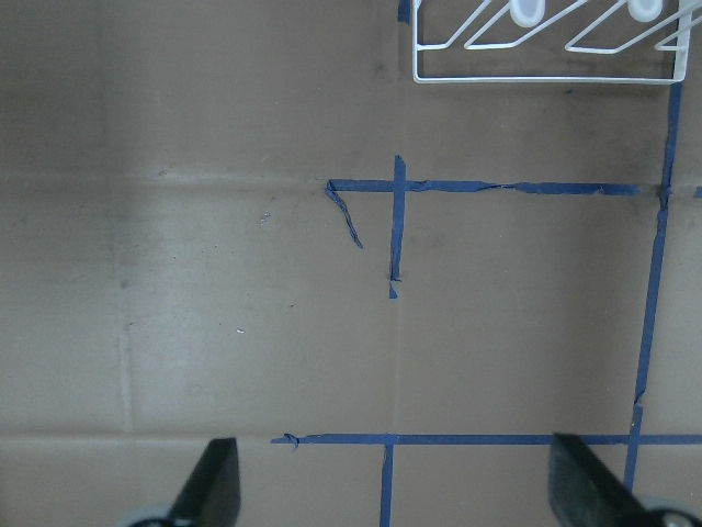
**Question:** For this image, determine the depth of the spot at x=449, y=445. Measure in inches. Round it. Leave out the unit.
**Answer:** 19

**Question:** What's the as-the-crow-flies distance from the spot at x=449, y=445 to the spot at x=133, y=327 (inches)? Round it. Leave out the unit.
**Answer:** 12

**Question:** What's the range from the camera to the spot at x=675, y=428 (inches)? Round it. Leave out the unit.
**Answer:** 19

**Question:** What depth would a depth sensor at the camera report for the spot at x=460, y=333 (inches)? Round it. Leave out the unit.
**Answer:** 19

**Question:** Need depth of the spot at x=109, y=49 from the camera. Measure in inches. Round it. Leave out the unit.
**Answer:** 17

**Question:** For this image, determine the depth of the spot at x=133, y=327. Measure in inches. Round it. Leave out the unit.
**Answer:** 18

